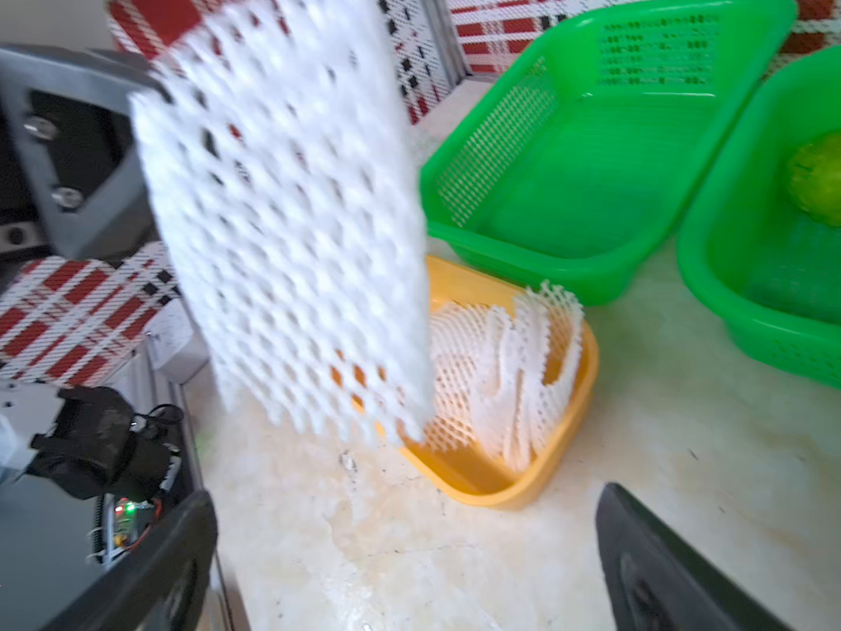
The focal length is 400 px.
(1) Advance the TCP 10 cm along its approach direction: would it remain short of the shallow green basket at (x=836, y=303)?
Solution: yes
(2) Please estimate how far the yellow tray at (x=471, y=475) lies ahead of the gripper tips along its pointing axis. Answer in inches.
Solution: About 6.9 in along the axis.
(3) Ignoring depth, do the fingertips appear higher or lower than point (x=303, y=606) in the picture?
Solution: The fingertips are higher in the picture.
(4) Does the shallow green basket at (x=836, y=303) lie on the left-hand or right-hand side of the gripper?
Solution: Right!
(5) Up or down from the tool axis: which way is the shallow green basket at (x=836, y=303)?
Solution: Move down.
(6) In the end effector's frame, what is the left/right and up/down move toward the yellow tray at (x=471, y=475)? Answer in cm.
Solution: Move the gripper 6.0 cm right and 19.3 cm down.
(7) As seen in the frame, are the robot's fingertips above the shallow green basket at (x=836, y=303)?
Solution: No.
